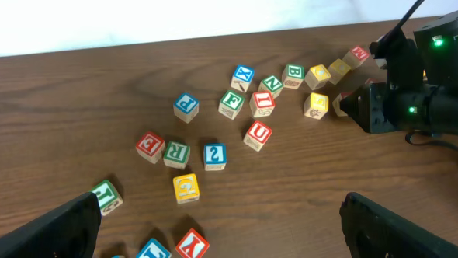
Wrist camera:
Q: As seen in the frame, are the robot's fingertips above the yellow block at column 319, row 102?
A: No.
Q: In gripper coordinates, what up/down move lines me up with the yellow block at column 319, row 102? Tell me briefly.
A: The gripper should go 8.7 centimetres down.
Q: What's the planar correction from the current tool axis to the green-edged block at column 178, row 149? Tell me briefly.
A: Go 5.6 centimetres to the left and 12.2 centimetres down.
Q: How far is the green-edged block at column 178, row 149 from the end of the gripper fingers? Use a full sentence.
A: The green-edged block at column 178, row 149 sits 26.3 centimetres from the gripper's fingertips.
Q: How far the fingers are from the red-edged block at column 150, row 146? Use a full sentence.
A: Distance from the claw tips to the red-edged block at column 150, row 146 is estimated at 27.2 centimetres.
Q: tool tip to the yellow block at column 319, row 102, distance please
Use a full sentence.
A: The separation between the fingertips and the yellow block at column 319, row 102 measures 36.4 centimetres.
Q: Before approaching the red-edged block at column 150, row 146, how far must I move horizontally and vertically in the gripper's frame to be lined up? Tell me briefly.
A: Go 9.5 centimetres to the left and 11.7 centimetres down.
